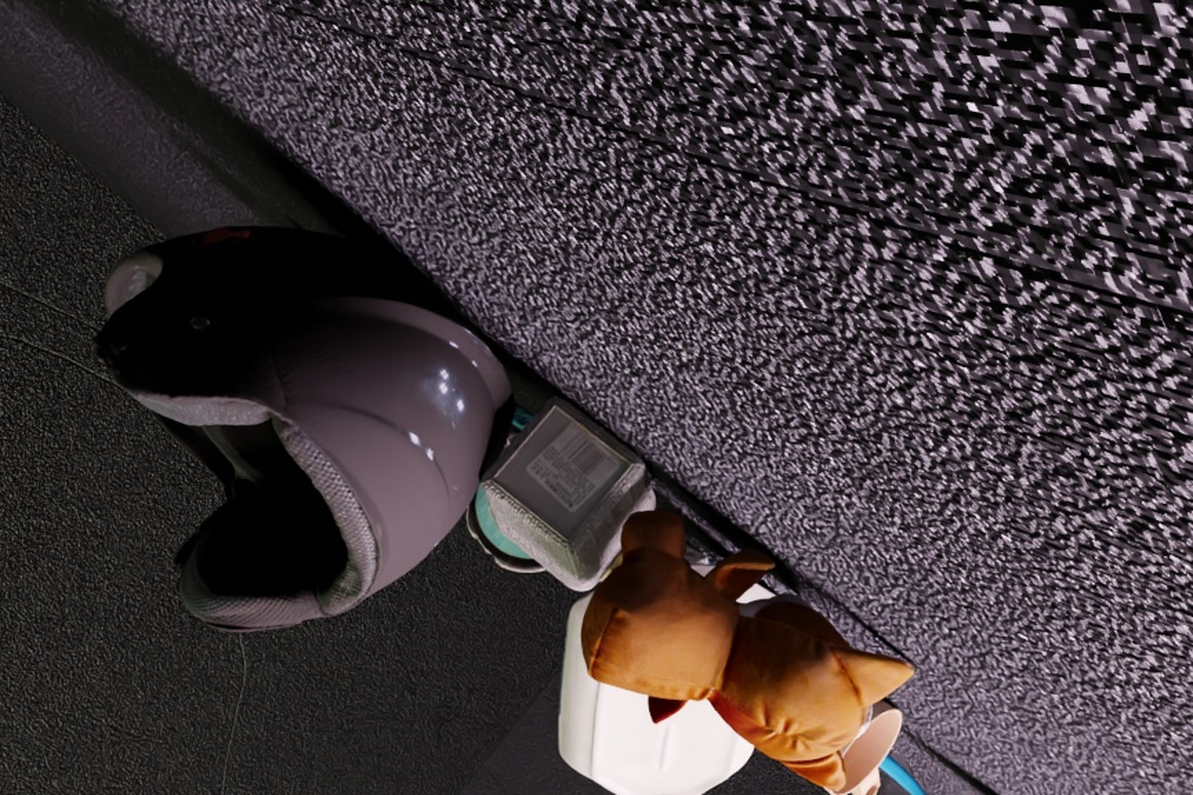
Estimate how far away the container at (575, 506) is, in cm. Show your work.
Endpoints: (586, 416), (490, 550)
True size: about 11.0 cm
Apparent size = sqrt((586 - 490)^2 + (550 - 416)^2) = 165 px
Focal length: about 1270 px
Distance from the camera = focal length * true size / apparent size = 1270 * 11.0 / 165 = 84.7 cm
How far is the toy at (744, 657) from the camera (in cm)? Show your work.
Endpoints: (581, 625), (879, 762)
True size: about 20.8 cm
Apparent size = sqrt((879 - 581)^2 + (762 - 625)^2) = 328 px
Distance from the camera = focal length * true size / apparent size = 1270 * 20.8 / 328 = 80.5 cm
